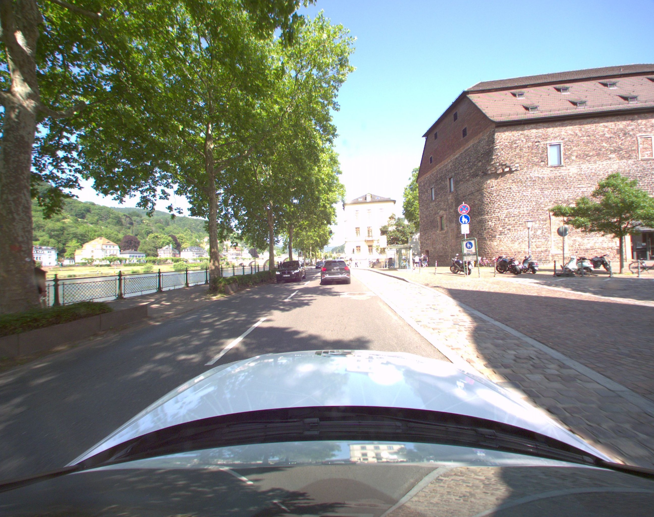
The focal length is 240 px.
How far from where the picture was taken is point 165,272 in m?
14.2

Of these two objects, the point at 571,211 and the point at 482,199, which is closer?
the point at 571,211

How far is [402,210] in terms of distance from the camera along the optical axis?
2555 inches

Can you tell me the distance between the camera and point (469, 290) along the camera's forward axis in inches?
361

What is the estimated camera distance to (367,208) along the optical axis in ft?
180

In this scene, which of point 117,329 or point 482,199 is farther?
point 482,199

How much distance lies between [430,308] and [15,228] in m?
9.73

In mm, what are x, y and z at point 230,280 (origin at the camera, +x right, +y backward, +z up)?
(-5584, -13476, -1284)

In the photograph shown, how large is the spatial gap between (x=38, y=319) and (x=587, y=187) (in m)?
36.0

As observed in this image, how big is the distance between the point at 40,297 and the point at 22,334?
1.34 metres

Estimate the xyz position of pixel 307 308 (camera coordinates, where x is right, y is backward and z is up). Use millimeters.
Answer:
(-769, -7686, -1597)

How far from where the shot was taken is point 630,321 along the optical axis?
486cm

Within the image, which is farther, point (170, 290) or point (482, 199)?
point (482, 199)

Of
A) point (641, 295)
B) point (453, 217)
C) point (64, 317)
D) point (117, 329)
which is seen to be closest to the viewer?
point (64, 317)

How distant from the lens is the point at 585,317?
16.9 feet

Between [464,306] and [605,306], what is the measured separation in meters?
3.16

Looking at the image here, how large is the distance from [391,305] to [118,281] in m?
12.1

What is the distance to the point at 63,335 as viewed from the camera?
17.1ft

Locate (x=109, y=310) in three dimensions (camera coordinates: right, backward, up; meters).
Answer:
(-5.70, -6.27, -1.35)

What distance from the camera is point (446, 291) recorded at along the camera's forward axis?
9367 millimetres

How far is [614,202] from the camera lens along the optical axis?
47.0ft

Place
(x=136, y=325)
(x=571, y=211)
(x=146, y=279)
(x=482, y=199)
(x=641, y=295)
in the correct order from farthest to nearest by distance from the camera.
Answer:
1. (x=482, y=199)
2. (x=571, y=211)
3. (x=146, y=279)
4. (x=641, y=295)
5. (x=136, y=325)

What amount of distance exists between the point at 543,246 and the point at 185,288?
31.0 m
